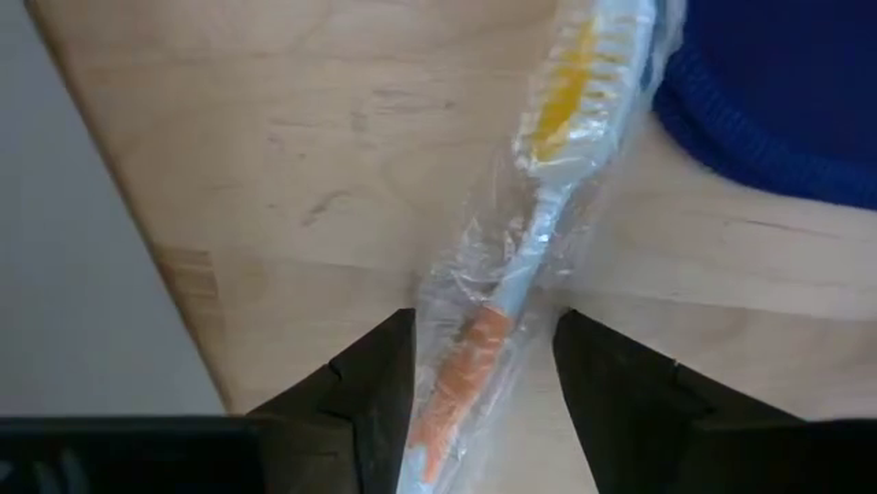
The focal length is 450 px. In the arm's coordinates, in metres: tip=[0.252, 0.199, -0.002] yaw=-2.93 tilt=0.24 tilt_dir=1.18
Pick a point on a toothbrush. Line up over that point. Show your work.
Toothbrush: pixel (567, 142)
Spot straight below the gripper: (482, 326)
Error right in the image ≈ 0.014 m
Error up in the image ≈ 0.046 m
Image right, in the arm's axes = (cos(yaw), sin(yaw)) = (cos(-2.93), sin(-2.93)) = (-0.978, -0.210)
Image up, in the arm's axes = (-sin(yaw), cos(yaw)) = (0.210, -0.978)
Move = error right * image right + error up * image up = 0.014 * (-0.978, -0.210) + 0.046 * (0.210, -0.978) = (-0.004, -0.048) m
Target = tip + move = (0.252, 0.199) + (-0.004, -0.048) = (0.248, 0.151) m
Distance to move = sqrt((-0.004)^2 + (-0.048)^2) = 0.048 m
Already lined up (within 0.02 m)? 0.048 >= 0.02, so no
